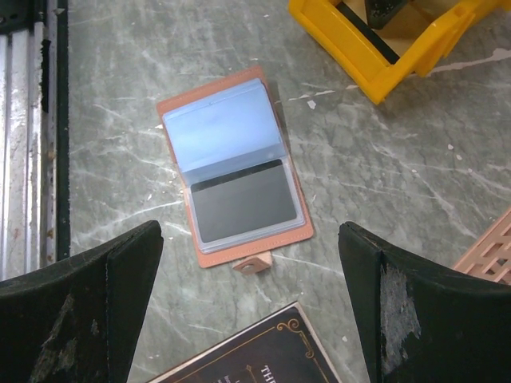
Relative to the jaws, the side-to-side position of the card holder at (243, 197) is 1.2 centimeters to the left.
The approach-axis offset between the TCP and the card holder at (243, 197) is 8.6 centimeters.
